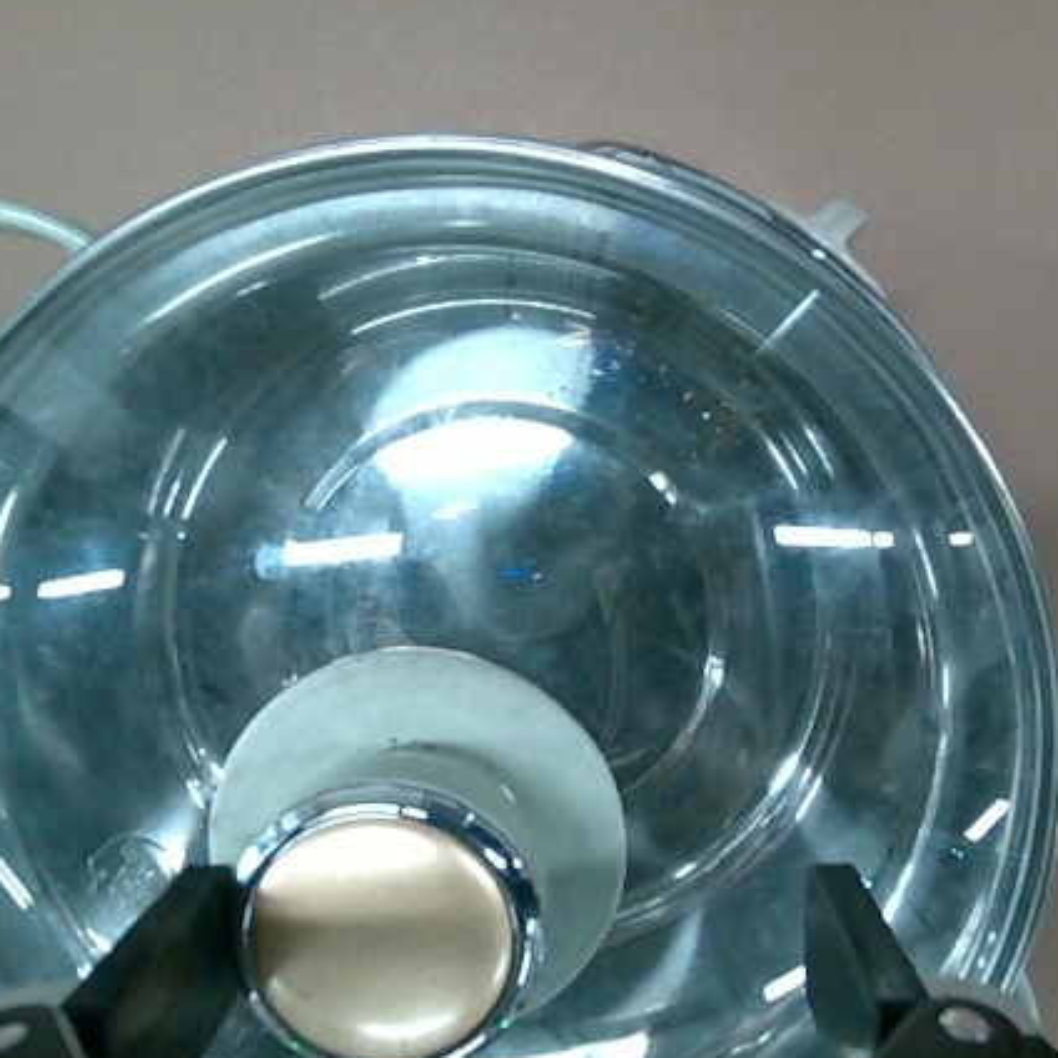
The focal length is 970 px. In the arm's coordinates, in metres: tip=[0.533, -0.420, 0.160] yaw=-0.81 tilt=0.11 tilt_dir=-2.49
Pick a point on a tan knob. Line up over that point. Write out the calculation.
Tan knob: pixel (383, 934)
Where the gripper would land: (523, 885)
Offset right in the image ≈ -0.017 m
Offset up in the image ≈ 0.011 m (measured parallel to the ground, though from here the point appears below the landing spot)
Image right, in the arm's axes = (cos(yaw), sin(yaw)) = (cos(-0.81), sin(-0.81)) = (0.689, -0.724)
Image up, in the arm's axes = (-sin(yaw), cos(yaw)) = (0.724, 0.689)
Move = offset right × image right + offset up × image up = -0.017 × (0.689, -0.724) + 0.011 × (0.724, 0.689) = (-0.004, 0.020) m
Target = tip + move = (0.533, -0.420) + (-0.004, 0.020) = (0.529, -0.400) m
Length of the move = √((-0.004)² + 0.020²) = 0.02040 m
Lined up already (within 0.02 m)? 0.02040 ≥ 0.02, so no
